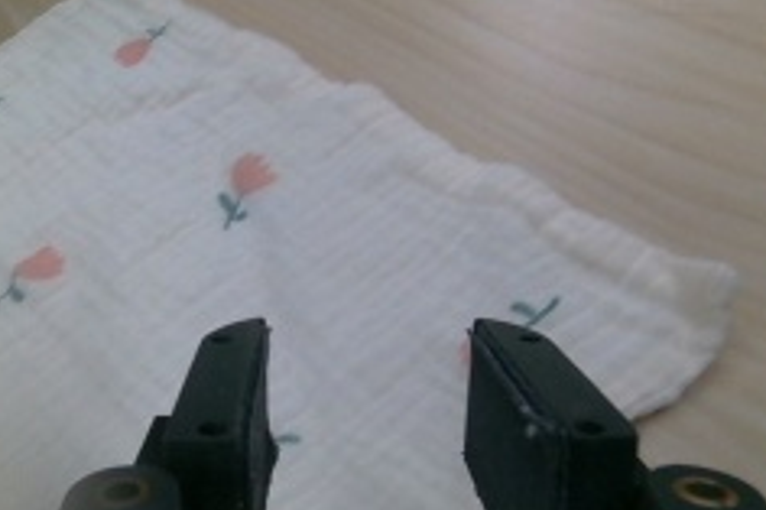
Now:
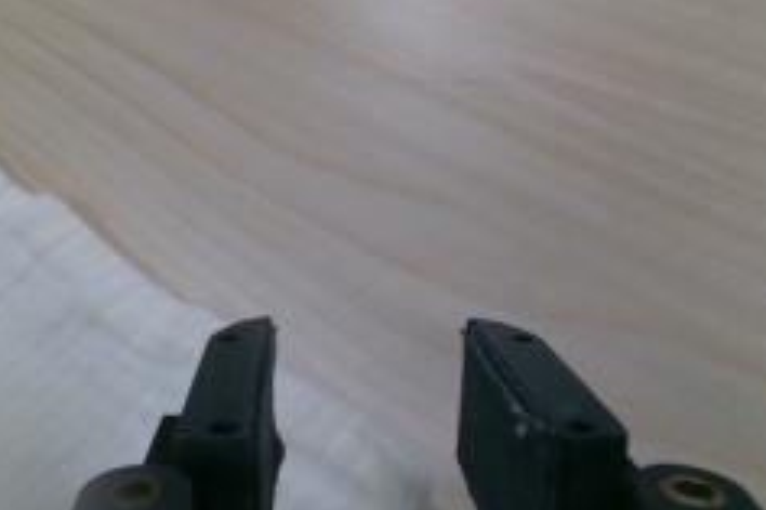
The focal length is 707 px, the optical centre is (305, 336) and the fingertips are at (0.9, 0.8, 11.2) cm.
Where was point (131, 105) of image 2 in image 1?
[421, 23]
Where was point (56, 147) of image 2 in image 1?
[355, 54]
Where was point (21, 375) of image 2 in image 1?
[352, 210]
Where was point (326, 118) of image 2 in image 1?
[596, 39]
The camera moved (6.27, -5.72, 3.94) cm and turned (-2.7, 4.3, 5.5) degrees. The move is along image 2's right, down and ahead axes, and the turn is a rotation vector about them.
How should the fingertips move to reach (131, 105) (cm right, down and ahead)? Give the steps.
Same point in image 1: (421, 23)
Lens distortion: small
With the camera's turn undone = (421, 23) rotated by (2.7, -4.3, -5.5) degrees = (337, -22)
Disparity in x = 337 − 131 = 206 px
Pixels from centre = 337 − 305 = 32 px
Depth = (focal length × move right − pixels from centre × move ahead) ÷ disparity = (707 × 6.27 − 32 × 3.94) ÷ 206 = (4432.89 − 126.08) ÷ 206 = 4306.81 ÷ 206 = 20.9 cm
Right of the camera = (x − centre x) × depth ÷ focal length = (131 − 305) × 20.9 ÷ 707 = -5.1 cm
Down from the camera = (y − centre y) × depth ÷ focal length = (105 − 336) × 20.9 ÷ 707 = -6.8 cm
From the fingertips = (right, down, depth) − fingertips = (-5.1, -6.8, 20.9) − (0.9, 0.8, 11.2) = (-6.0, -7.6, 9.7) cm
Would the fingertips close on that exact spot? no
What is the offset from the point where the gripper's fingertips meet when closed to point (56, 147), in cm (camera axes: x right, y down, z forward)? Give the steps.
Same point in image 1: (355, 54)
Lens distortion: small
With the camera's turn undone = (355, 54) rotated by (2.7, -4.3, -5.5) degrees = (273, 14)
Disparity in x = 273 − 56 = 217 px
Pixels from centre = 273 − 305 = -32 px
Depth = (focal length × move right − pixels from centre × move ahead) ÷ disparity = (707 × 6.27 − (-32) × 3.94) ÷ 217 = (4432.89 − (-126.08)) ÷ 217 = 4558.97 ÷ 217 = 21.0 cm
Right of the camera = (x − centre x) × depth ÷ focal length = (56 − 305) × 21.0 ÷ 707 = -7.4 cm
Down from the camera = (y − centre y) × depth ÷ focal length = (147 − 336) × 21.0 ÷ 707 = -5.6 cm
From the fingertips = (right, down, depth) − fingertips = (-7.4, -5.6, 21.0) − (0.9, 0.8, 11.2) = (-8.3, -6.4, 9.8) cm
Would the fingertips close on that exact spot? no
